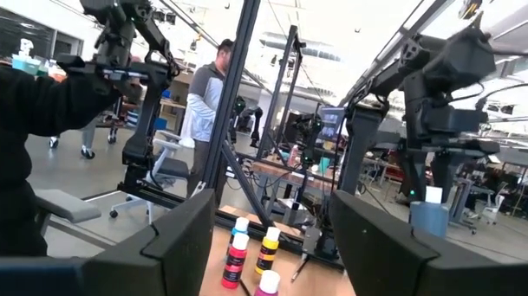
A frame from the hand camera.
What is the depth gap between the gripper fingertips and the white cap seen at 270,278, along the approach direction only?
approx. 22.2 cm
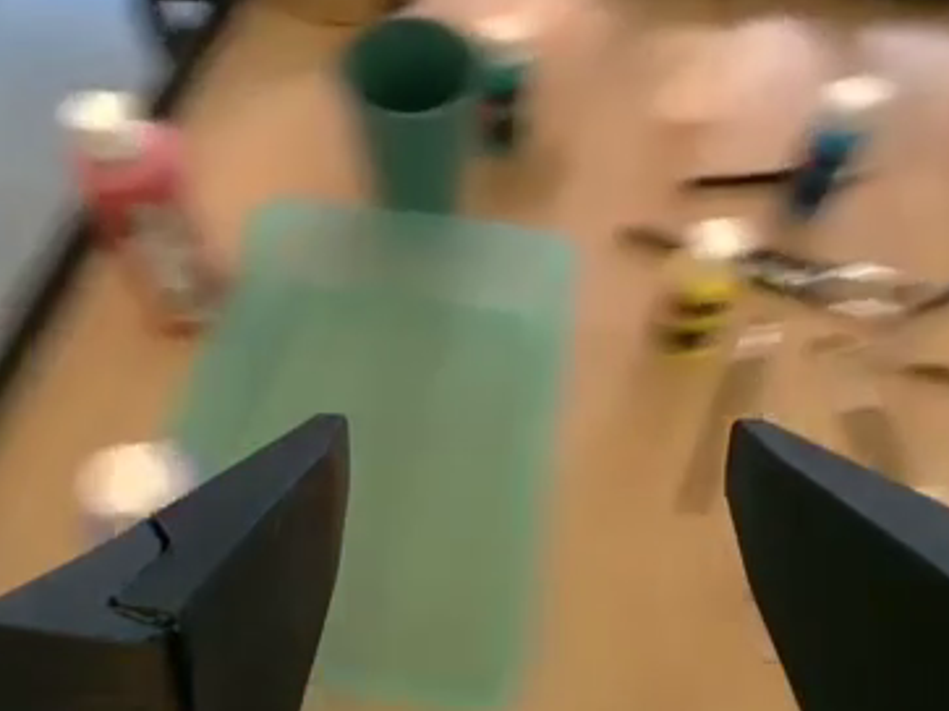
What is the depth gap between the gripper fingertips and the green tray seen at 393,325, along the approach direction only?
approx. 39.0 cm
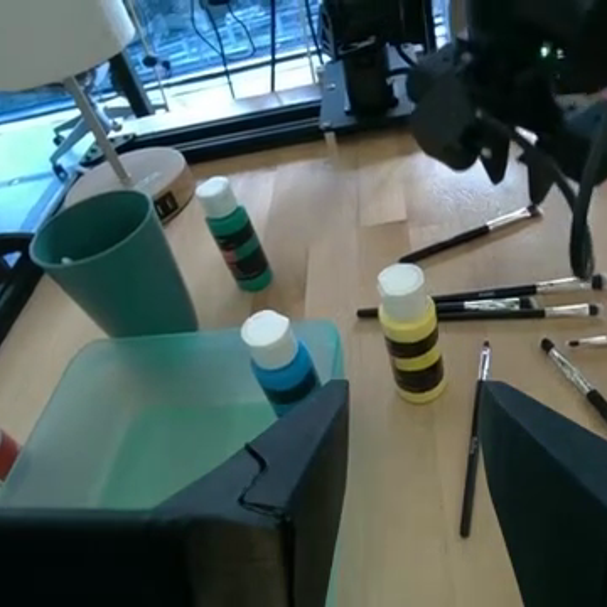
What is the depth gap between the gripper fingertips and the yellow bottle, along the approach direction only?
approx. 19.4 cm
